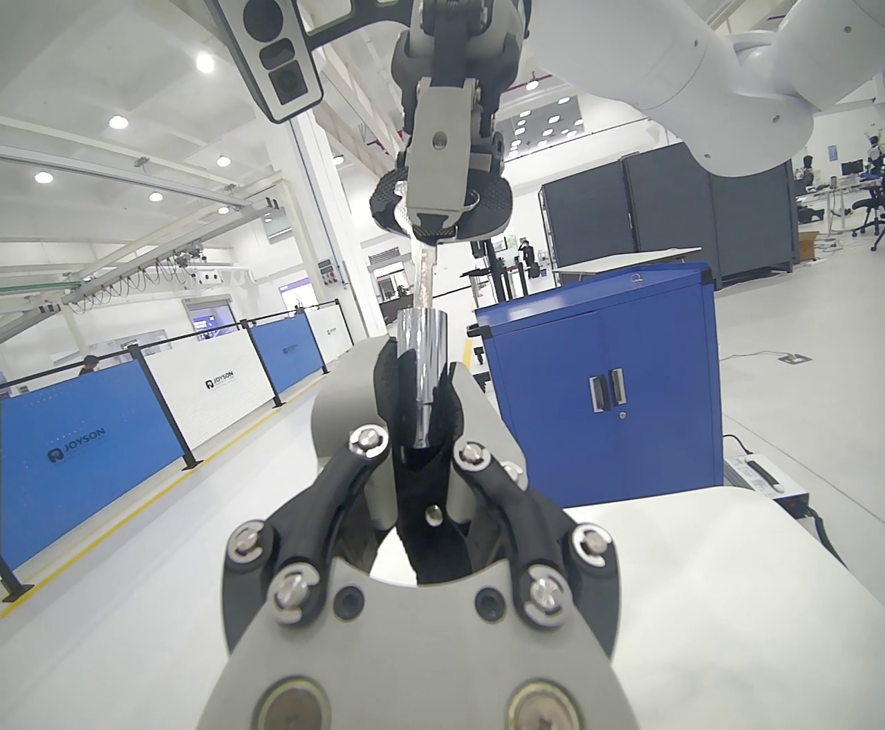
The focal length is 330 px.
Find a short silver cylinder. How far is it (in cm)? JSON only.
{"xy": [422, 330], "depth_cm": 11.9}
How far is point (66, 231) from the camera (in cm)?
490.9
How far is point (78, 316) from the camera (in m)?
4.690
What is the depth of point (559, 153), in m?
5.921
